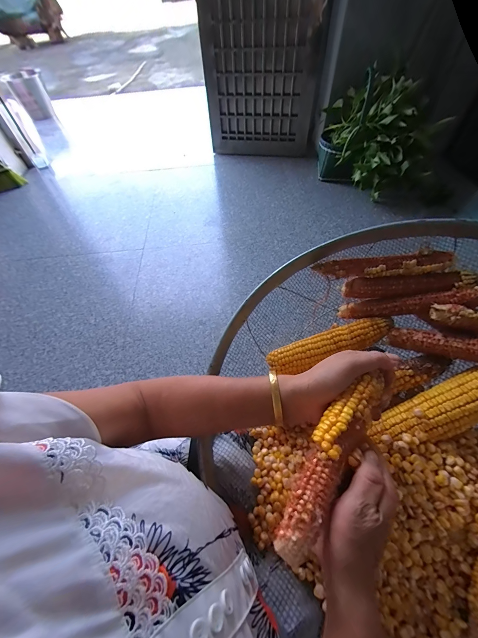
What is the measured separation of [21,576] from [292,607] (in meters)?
0.280

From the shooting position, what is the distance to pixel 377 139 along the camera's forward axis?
115.4 centimetres

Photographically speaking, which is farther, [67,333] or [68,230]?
[68,230]

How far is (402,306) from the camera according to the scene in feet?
1.201

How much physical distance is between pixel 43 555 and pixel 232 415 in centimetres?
18.7

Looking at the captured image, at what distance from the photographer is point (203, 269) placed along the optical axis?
1.101m

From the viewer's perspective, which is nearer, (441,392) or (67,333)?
(441,392)

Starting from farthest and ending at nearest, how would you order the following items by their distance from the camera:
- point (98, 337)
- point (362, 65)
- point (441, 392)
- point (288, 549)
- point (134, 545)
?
point (362, 65) > point (98, 337) > point (441, 392) > point (288, 549) > point (134, 545)

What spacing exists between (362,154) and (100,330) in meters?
1.361

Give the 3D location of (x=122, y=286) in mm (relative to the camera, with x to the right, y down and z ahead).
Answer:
(-475, -130, 1054)

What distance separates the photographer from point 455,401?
304 millimetres

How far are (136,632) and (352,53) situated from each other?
77.55 inches

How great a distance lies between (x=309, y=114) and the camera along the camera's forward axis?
142.9 centimetres

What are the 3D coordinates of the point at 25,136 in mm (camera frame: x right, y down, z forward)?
(-1243, -1065, 1514)

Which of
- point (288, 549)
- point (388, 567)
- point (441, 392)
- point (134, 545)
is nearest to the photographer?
point (134, 545)

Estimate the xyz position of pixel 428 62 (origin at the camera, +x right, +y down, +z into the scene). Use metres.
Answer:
(0.908, -1.231, 1.245)

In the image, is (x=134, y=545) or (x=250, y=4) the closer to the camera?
(x=134, y=545)

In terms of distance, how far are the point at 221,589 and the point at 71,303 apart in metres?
1.064

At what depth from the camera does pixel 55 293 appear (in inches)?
40.79

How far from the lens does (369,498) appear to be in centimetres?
21.4

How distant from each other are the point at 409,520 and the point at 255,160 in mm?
1789

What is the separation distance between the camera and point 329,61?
1290 mm

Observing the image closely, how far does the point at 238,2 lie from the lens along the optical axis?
110.5 centimetres
